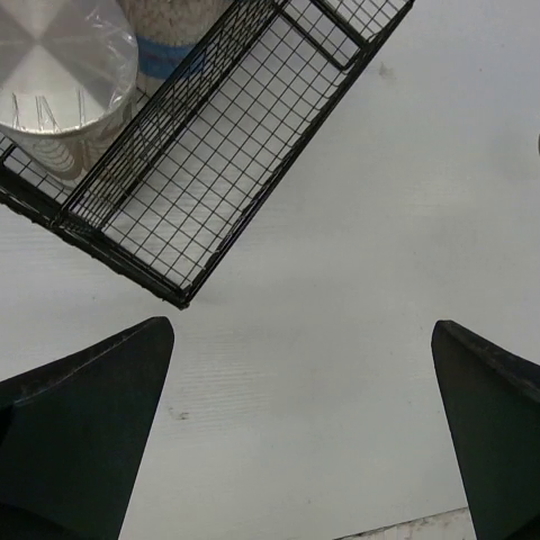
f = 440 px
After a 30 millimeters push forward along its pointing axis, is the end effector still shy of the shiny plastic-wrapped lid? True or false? True.
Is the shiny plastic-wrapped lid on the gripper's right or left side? Left.
